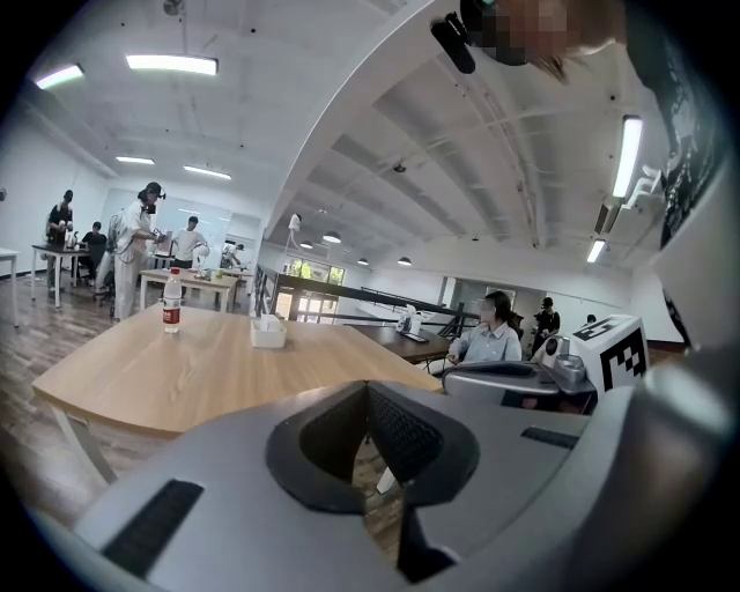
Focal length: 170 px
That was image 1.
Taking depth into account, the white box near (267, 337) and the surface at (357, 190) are 449 centimeters apart.
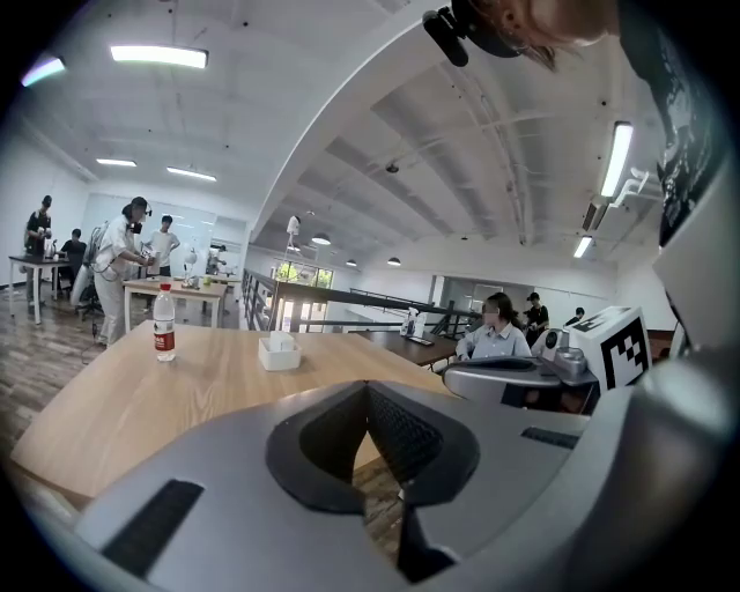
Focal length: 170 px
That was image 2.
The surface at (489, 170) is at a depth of 230 centimeters.
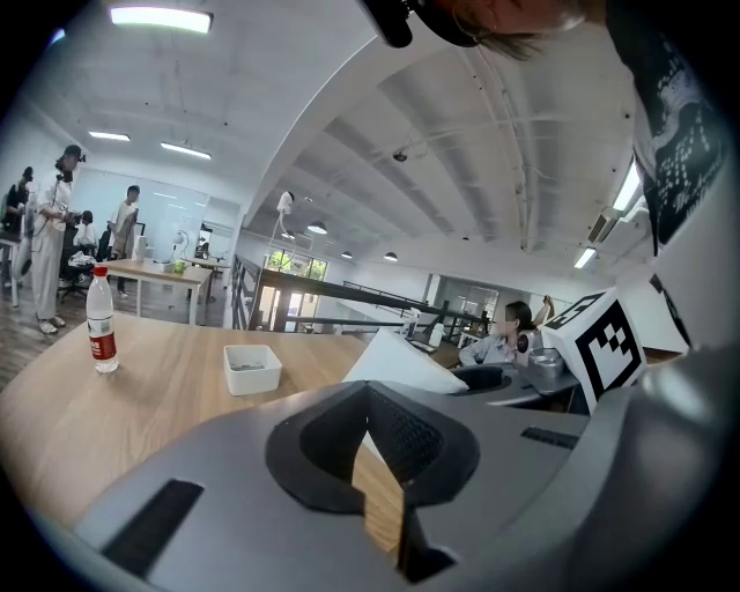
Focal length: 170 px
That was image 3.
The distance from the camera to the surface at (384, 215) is 492 centimeters.
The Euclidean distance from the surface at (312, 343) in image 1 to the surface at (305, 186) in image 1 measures 480 centimeters.
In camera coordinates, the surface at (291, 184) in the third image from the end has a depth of 195 centimeters.
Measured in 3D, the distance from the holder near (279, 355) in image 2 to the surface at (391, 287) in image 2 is 610 centimeters.
